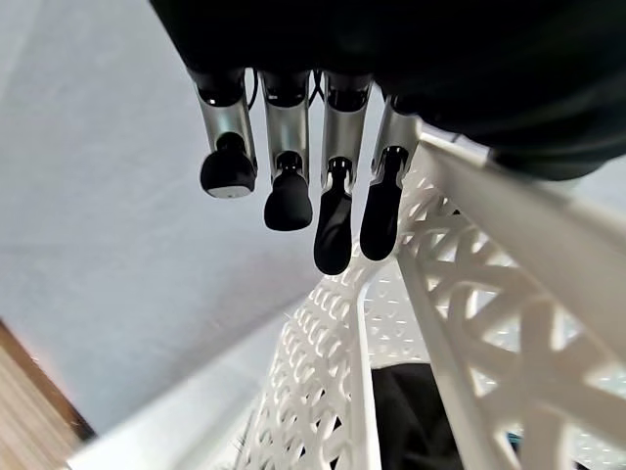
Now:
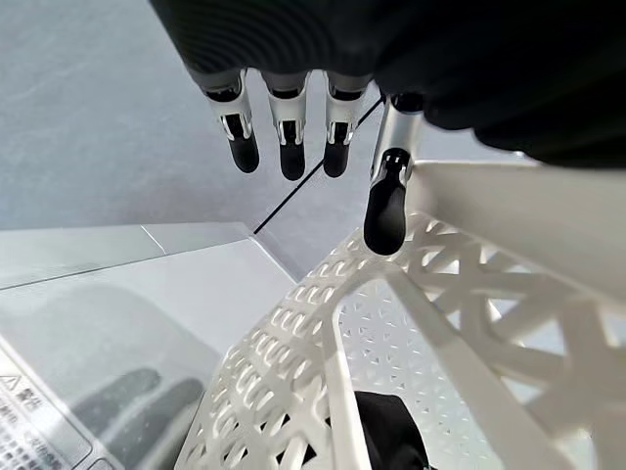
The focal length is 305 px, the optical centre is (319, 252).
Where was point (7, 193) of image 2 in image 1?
[143, 281]
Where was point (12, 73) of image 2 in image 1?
[140, 189]
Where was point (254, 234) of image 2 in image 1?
hidden
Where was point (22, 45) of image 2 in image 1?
[145, 166]
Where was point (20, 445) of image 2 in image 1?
out of view
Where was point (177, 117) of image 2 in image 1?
hidden
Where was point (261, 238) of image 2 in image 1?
hidden
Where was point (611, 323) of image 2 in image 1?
on the gripper
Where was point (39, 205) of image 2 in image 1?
[169, 288]
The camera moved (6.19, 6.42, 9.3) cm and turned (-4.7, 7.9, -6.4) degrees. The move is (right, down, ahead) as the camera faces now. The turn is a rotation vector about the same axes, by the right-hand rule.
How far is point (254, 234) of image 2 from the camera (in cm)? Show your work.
Same point in image 1: hidden, so can't triangulate
Depth ≈ 52.3 cm
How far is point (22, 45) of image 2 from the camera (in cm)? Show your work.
Same point in image 1: (145, 166)
Lens distortion: too large to triangulate
Depth ≈ 51.0 cm
